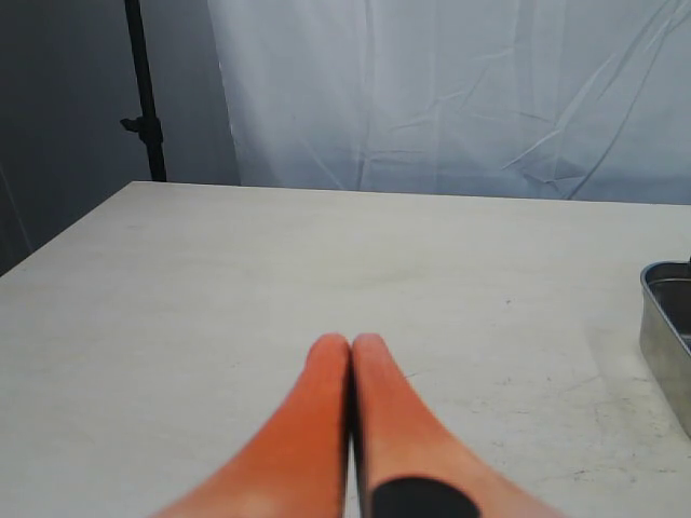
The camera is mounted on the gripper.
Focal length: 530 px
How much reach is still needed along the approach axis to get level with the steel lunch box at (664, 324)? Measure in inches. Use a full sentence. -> Counting only the direction the gripper points, the steel lunch box at (664, 324) is ahead of the jaw tips by 8.3 inches.
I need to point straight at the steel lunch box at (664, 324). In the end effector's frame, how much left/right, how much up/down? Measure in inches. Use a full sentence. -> In gripper coordinates, pointing the fingers straight at the steel lunch box at (664, 324) calls for a shift of 8.2 inches to the right and 4.2 inches down.
